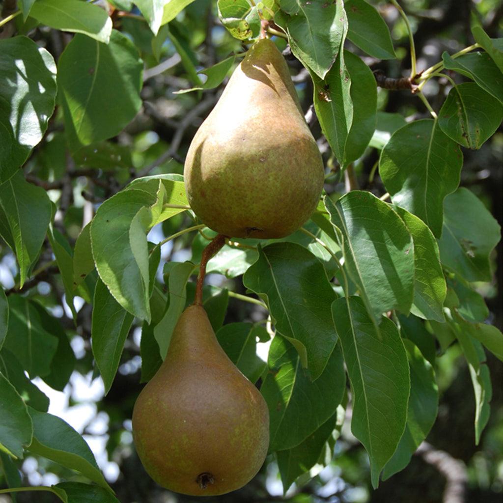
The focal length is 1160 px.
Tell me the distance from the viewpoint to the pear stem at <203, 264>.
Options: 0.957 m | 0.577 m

0.577 m

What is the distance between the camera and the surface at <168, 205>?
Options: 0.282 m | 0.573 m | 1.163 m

0.573 m

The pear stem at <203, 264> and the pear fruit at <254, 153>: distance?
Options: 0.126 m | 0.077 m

0.077 m

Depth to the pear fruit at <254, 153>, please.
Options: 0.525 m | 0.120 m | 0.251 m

0.525 m

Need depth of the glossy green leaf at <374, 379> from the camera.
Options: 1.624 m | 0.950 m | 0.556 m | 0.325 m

0.556 m

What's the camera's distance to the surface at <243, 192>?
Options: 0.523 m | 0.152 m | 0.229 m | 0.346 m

0.523 m

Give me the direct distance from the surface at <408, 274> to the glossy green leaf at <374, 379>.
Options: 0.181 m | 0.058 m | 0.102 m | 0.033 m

0.058 m

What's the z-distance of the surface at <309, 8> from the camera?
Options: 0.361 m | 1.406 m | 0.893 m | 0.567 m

0.567 m

